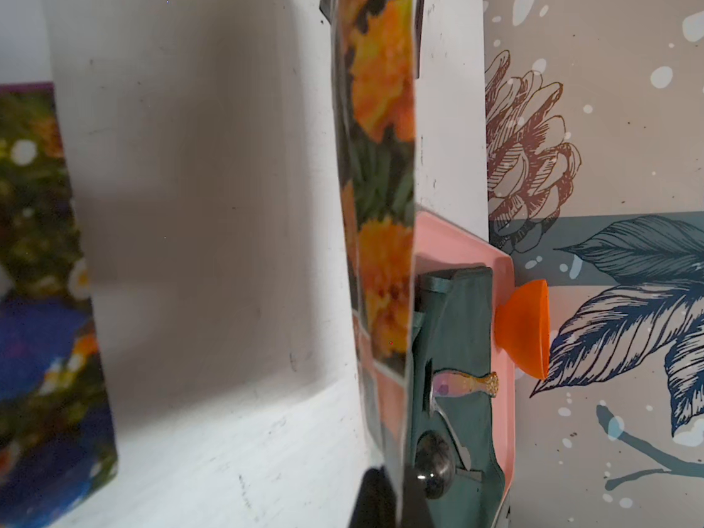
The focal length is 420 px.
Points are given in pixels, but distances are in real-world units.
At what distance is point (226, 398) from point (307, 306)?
5.2cm

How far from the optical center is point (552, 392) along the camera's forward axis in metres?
0.56

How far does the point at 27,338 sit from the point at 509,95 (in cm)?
58.8

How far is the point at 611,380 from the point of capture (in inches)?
20.30

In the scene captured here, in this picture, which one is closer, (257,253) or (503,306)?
(257,253)

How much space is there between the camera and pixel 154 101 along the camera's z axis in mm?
126

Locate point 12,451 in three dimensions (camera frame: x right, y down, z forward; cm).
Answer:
(-7.0, 3.6, 9.7)

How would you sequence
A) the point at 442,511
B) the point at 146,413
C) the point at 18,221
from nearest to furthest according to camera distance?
the point at 18,221 → the point at 146,413 → the point at 442,511

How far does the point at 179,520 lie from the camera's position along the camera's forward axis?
136mm

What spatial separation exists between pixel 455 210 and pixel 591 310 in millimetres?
272

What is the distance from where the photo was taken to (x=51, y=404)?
104mm

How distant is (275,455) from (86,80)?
0.13 m

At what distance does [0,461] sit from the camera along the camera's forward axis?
0.314ft

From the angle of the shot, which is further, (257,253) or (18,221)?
(257,253)

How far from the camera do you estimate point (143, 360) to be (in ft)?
0.41

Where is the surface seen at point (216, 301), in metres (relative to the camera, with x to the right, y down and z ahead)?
(-0.044, 0.011, 0.147)

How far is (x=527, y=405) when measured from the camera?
0.57 meters

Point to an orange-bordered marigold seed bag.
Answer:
[384, 71]
